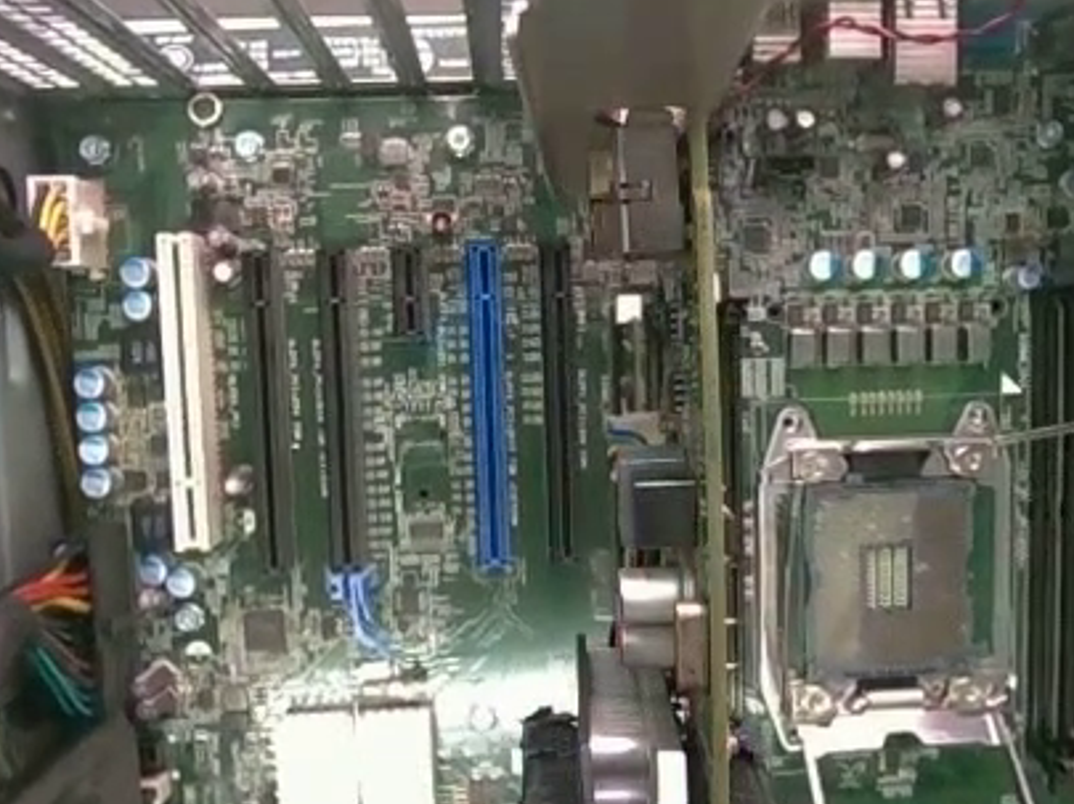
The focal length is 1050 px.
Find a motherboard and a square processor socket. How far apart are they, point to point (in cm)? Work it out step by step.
Motherboard: pixel (377, 386), depth ≈ 29.7 cm
Square processor socket: pixel (884, 545), depth ≈ 30.9 cm
Difference in the image plane ≈ 15.5 cm
Depth difference = 30.9 − 29.7 = 1.2 cm
Total distance = √(difference in the image plane² + depth difference²) = √(15.5² + 1.2²) = 15.5 cm
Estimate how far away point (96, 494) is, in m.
0.286
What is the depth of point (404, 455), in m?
0.299
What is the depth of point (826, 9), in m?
0.270
